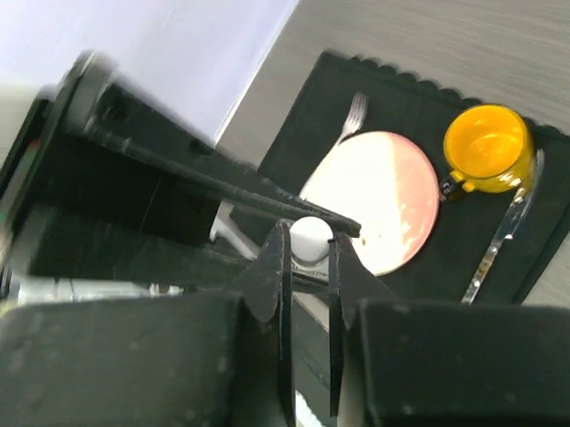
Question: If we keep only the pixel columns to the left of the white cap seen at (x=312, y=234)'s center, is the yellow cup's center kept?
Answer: No

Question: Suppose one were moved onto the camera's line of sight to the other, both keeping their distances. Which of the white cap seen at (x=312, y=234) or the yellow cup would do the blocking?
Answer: The white cap

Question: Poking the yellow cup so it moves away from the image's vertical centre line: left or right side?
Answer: Left

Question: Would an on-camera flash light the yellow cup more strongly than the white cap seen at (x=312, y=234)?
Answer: No

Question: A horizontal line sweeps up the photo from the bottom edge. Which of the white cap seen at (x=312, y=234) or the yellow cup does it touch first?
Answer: The white cap

